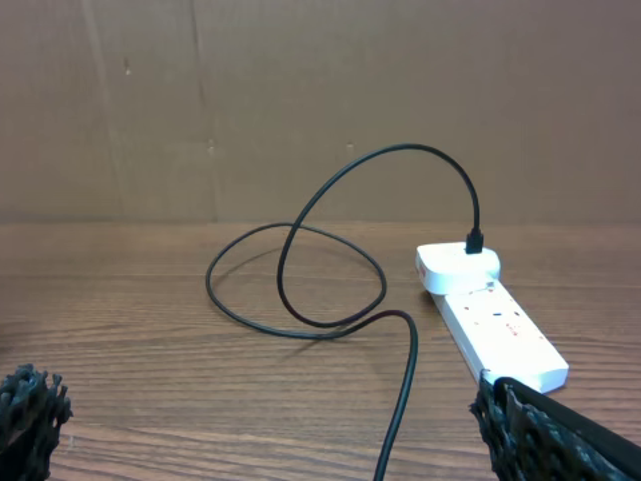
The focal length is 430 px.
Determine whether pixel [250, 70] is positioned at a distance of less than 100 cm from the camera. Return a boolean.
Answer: true
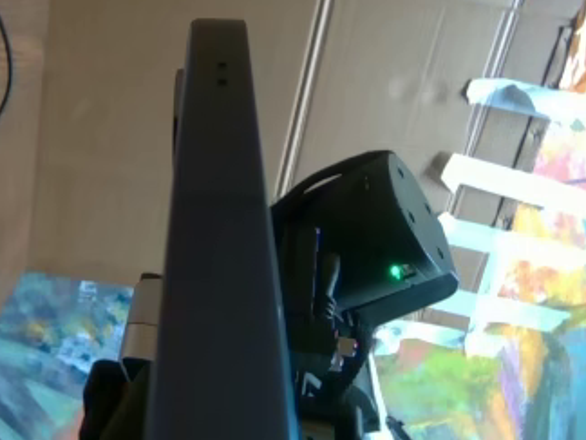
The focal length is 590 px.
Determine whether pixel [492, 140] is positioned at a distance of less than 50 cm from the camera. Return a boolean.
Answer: false
